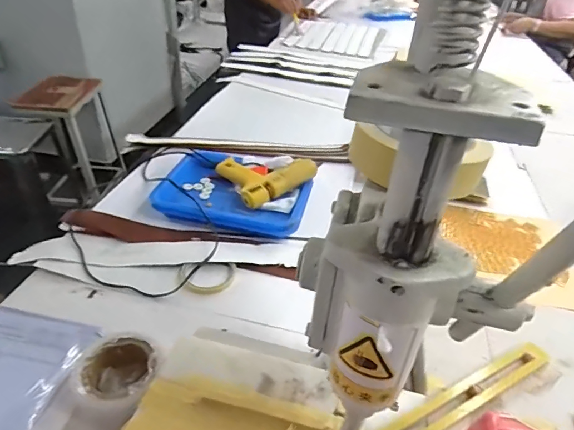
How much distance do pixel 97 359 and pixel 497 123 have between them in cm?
49.0

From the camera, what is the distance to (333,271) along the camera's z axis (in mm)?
270

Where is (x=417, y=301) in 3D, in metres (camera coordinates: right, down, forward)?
(0.074, 0.049, 0.236)

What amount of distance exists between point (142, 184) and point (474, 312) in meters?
0.720

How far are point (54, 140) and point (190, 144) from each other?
859mm

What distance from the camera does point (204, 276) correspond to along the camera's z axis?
649mm

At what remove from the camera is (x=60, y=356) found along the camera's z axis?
529 millimetres

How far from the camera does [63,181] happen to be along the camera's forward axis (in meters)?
1.761

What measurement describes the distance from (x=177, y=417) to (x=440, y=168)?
0.375m

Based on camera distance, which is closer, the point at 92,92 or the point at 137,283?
the point at 137,283

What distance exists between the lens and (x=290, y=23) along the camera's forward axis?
1824 mm

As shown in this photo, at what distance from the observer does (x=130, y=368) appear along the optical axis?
1.707 ft

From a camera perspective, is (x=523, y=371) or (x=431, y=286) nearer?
(x=431, y=286)

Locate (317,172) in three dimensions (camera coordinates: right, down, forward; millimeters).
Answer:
(62, -85, 830)

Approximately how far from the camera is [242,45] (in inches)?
62.00

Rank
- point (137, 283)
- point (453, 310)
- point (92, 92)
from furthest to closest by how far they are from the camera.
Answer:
1. point (92, 92)
2. point (137, 283)
3. point (453, 310)

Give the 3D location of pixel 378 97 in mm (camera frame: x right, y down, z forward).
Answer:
(42, -54, 190)

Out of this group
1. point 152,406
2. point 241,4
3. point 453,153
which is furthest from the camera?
point 241,4

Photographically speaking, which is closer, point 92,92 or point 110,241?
point 110,241

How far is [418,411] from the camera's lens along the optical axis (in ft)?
1.449

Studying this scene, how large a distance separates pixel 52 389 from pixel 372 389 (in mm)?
404

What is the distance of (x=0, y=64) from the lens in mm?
1827

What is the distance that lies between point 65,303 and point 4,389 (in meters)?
0.136
